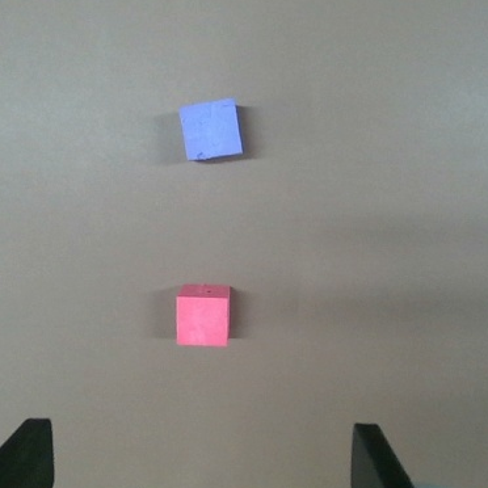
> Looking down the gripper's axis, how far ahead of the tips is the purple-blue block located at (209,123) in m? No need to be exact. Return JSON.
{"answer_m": 0.41}
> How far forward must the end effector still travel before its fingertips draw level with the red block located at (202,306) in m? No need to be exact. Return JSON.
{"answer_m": 0.43}
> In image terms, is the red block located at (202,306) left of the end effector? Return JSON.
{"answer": true}
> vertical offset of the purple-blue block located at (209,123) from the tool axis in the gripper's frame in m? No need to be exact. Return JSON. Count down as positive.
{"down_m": -0.18}
